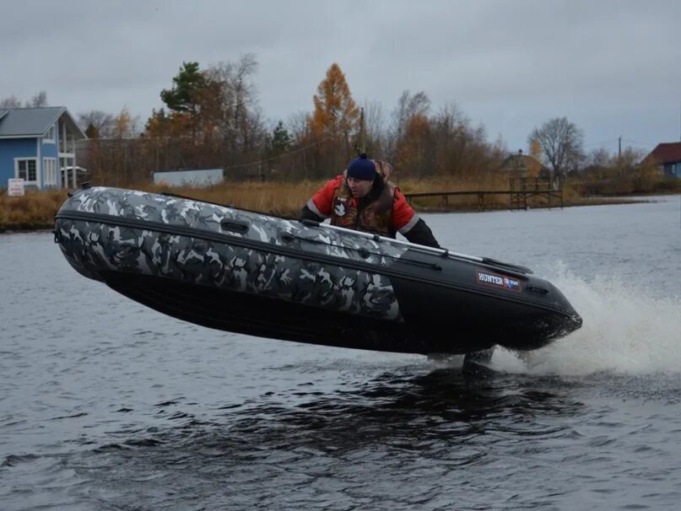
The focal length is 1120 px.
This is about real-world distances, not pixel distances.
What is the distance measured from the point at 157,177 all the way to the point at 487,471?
48.6 m

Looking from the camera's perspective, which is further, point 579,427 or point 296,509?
point 579,427

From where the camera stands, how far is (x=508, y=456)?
7047 mm

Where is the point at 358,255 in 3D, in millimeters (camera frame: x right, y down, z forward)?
(133, 3, 8391)

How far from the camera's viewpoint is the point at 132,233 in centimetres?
784

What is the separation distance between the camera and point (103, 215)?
25.8 feet

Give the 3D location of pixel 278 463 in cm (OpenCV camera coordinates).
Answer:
(-39, 131, 704)

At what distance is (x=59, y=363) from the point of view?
1110 cm

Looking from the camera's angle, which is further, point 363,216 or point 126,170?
point 126,170

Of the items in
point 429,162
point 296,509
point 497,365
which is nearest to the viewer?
point 296,509

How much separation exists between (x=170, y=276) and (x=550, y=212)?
48455 millimetres

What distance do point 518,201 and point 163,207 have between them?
5076 centimetres

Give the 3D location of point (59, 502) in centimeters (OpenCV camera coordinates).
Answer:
(-157, 137, 622)

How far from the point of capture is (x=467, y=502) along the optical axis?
6105 mm

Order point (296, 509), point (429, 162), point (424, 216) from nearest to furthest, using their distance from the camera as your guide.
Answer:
point (296, 509) < point (424, 216) < point (429, 162)

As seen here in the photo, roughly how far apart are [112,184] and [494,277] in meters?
37.1

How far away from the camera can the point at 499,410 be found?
8.44m

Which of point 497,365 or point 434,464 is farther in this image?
point 497,365

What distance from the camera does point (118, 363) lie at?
11148mm

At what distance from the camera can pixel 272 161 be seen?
72.3 metres

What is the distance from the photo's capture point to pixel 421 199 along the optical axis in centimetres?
5353

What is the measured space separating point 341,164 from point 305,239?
55845 millimetres

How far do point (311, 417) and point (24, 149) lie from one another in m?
53.5
